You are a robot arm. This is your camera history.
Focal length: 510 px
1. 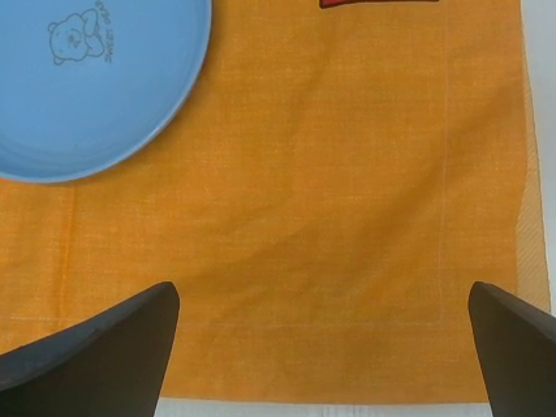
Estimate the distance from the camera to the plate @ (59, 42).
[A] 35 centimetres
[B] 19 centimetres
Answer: [A] 35 centimetres
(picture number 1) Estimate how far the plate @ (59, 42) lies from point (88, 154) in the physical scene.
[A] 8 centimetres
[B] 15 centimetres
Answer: [A] 8 centimetres
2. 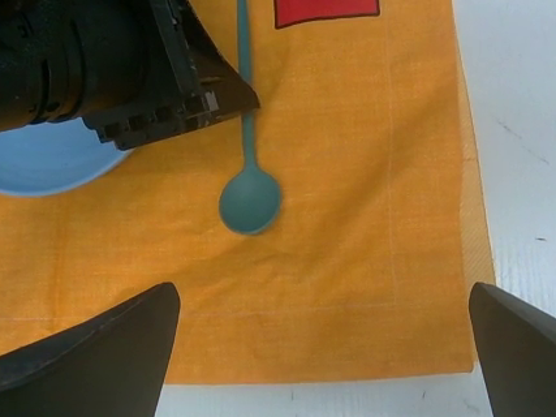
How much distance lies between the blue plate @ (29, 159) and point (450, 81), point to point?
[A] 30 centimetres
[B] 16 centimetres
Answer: [A] 30 centimetres
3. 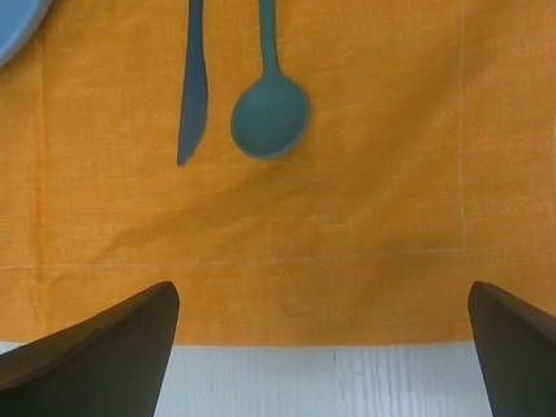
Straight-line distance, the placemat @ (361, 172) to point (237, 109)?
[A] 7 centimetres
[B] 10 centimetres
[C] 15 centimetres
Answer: [A] 7 centimetres
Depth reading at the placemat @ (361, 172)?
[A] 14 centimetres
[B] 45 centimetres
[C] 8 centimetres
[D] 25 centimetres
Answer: [D] 25 centimetres
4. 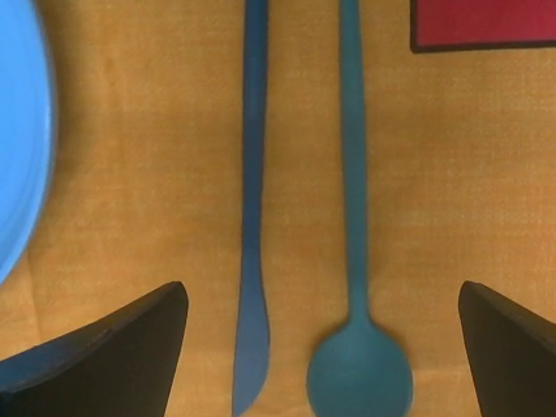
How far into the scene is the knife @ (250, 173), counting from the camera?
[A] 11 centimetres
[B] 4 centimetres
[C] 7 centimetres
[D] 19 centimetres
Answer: [D] 19 centimetres
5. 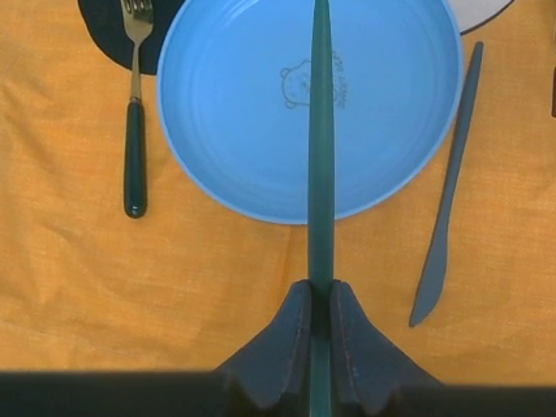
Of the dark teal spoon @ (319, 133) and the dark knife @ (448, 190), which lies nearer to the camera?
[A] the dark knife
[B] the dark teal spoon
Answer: [B] the dark teal spoon
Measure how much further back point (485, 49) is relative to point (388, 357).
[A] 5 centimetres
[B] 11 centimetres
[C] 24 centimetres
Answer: [C] 24 centimetres
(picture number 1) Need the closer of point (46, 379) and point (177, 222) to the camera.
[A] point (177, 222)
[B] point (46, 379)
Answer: [B] point (46, 379)
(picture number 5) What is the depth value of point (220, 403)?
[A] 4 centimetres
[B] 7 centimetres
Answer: [A] 4 centimetres
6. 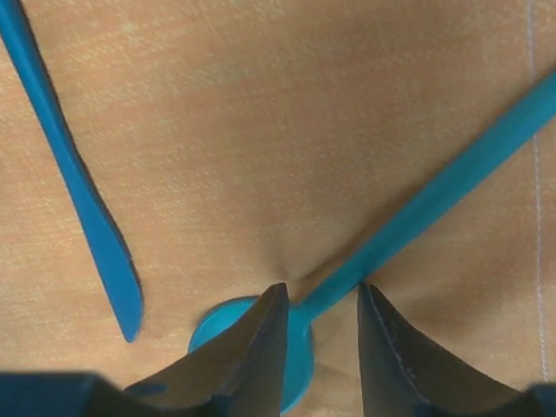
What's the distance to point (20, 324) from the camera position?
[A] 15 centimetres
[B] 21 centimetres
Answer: [B] 21 centimetres
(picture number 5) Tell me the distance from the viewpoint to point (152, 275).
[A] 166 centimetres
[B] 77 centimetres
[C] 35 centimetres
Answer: [C] 35 centimetres
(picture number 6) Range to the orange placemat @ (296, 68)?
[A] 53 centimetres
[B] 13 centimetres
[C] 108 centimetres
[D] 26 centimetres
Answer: [B] 13 centimetres
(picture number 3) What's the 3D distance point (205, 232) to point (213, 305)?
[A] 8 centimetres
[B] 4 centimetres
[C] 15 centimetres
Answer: [B] 4 centimetres
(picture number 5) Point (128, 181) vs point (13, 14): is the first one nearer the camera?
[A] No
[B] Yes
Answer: [B] Yes
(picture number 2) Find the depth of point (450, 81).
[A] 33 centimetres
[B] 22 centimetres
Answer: [A] 33 centimetres
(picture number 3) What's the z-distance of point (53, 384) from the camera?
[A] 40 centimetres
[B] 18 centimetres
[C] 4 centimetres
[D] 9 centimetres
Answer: [D] 9 centimetres
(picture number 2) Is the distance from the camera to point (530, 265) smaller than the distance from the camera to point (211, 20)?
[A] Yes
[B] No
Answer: [A] Yes
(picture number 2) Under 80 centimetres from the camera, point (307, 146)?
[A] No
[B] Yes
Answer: [B] Yes
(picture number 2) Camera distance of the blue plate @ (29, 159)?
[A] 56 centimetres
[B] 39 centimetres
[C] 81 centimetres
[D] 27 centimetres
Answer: [B] 39 centimetres
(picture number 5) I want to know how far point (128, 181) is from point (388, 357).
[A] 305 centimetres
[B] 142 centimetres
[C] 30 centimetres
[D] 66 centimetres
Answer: [C] 30 centimetres
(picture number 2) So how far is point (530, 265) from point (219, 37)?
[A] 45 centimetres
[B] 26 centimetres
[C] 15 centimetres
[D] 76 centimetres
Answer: [B] 26 centimetres
